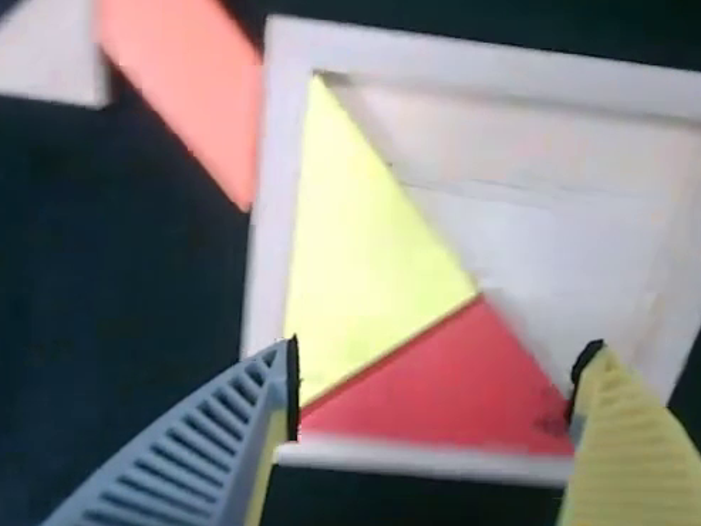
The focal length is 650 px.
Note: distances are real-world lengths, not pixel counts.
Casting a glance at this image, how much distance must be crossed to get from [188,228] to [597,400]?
4.17 inches

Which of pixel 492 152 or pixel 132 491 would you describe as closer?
pixel 132 491

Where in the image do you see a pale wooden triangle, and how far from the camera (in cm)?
(36, 51), 14.3 cm

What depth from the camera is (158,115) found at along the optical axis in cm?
15.4

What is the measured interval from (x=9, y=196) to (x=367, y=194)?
0.296ft

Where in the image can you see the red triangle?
[447,390]

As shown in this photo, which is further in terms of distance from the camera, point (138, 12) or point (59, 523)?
point (138, 12)

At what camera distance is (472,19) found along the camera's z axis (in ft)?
0.481

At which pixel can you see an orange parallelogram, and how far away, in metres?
(175, 66), 0.145 metres

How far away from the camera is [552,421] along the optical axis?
0.191 meters

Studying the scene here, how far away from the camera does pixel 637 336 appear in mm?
183

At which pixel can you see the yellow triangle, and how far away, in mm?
[361, 270], 169 mm

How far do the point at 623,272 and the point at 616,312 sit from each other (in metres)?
0.012

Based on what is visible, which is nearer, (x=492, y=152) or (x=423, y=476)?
(x=492, y=152)

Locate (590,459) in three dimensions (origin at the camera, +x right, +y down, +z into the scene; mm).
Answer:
(35, 28, 95)

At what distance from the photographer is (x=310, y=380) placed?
18.3 cm

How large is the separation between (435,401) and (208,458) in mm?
103

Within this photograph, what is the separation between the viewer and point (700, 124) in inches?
6.21

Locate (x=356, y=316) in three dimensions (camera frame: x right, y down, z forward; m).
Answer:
(0.002, 0.014, 0.175)

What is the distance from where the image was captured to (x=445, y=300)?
173 mm

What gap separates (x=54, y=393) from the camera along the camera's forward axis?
7.38 inches
